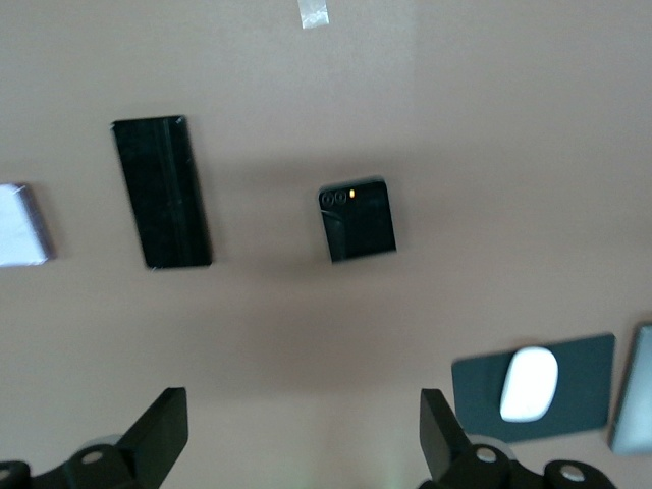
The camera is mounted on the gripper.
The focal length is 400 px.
Q: To place the white mouse near (531, 381) at the phone near (357, 214), which direction across the image would it travel, left or right?
A: Left
Q: Considering only up and down in the image, which one takes the gripper away from the phone near (357, 214)?
A: Down
Q: Starting from the white mouse near (531, 381), which way in the image do you go to reach the phone near (357, 214): up or down?
A: Up
